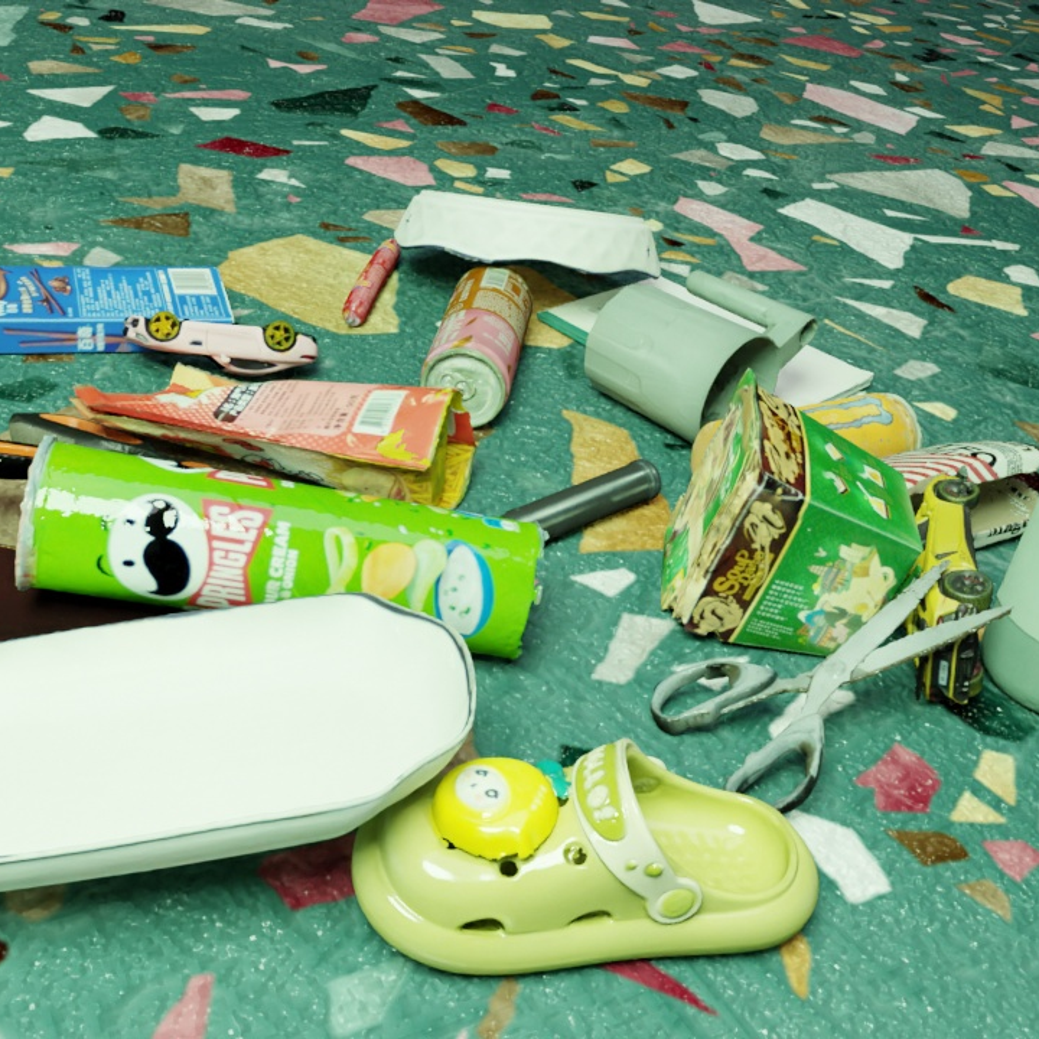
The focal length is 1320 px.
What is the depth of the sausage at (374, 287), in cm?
99.8
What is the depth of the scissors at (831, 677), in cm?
62.1
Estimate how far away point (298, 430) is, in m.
0.721
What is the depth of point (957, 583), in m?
0.683
